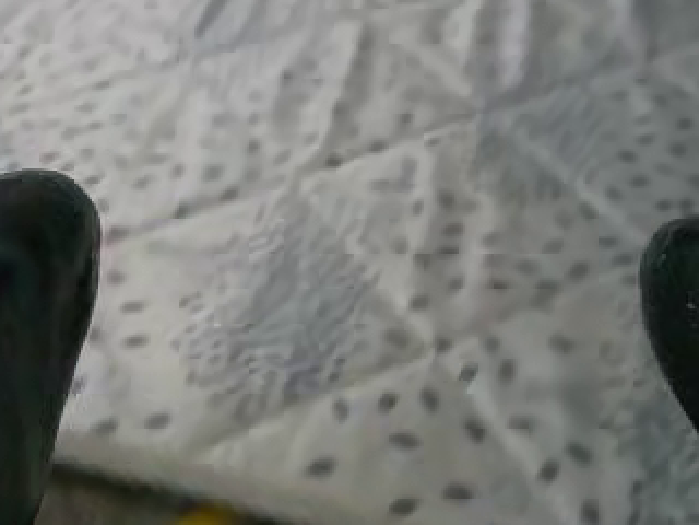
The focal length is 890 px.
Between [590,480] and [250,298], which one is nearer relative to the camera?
[590,480]

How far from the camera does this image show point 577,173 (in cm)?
37.9

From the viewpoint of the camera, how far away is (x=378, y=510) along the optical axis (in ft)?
0.903

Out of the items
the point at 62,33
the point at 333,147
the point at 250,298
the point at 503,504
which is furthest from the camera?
the point at 62,33

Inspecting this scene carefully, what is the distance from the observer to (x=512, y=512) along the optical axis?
0.276m

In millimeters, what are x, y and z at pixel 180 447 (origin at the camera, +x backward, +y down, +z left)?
(-287, 58, 54)

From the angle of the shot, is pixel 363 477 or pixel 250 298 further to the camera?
pixel 250 298

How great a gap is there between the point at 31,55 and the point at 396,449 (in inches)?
10.93

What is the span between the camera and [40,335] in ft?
0.268

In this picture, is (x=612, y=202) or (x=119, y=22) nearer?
(x=612, y=202)

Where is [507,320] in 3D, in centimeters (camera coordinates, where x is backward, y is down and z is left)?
(-32.4, 2.0, -5.7)

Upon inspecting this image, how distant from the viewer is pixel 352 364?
30.9 cm

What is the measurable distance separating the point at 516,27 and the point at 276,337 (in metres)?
0.234

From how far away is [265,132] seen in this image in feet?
1.286

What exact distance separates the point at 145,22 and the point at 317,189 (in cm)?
15.7

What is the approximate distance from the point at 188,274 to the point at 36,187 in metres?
0.243

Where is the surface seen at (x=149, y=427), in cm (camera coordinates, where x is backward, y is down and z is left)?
(-29.1, 5.3, 6.5)

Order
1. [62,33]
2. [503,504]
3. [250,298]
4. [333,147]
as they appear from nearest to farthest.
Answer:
[503,504] → [250,298] → [333,147] → [62,33]

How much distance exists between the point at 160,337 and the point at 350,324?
6.8cm

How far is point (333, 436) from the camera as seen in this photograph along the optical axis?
0.291 meters

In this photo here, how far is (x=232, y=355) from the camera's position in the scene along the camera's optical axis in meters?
0.310

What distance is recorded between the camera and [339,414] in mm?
296

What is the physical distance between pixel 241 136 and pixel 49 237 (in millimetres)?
310
